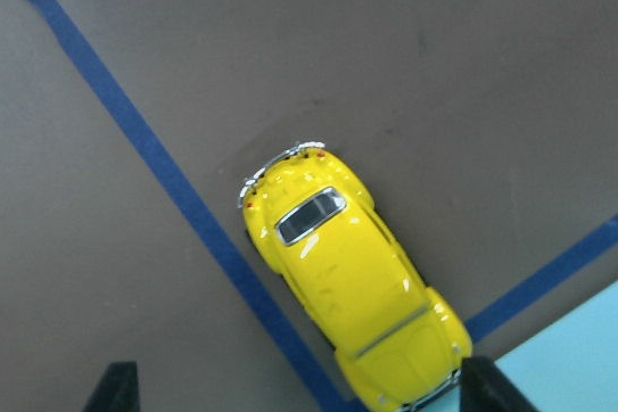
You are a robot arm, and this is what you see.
What translation of the gripper, in its own frame, lands the fingertips on the yellow beetle car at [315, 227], in centimeters?
Right: 0.9 cm, up: 4.0 cm, forward: 2.8 cm

